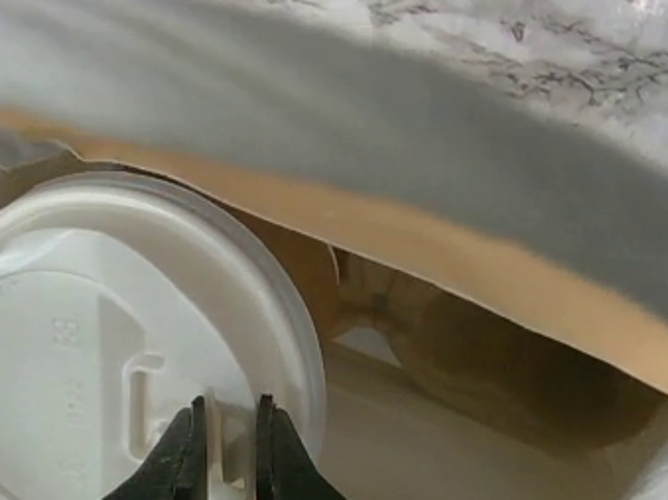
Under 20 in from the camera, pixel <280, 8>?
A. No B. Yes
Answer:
B
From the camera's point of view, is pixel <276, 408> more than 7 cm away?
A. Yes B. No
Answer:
A
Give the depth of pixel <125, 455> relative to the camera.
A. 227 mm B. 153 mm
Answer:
B
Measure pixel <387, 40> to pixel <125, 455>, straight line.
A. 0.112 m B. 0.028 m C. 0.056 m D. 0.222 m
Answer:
D
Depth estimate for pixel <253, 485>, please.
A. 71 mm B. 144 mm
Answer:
B
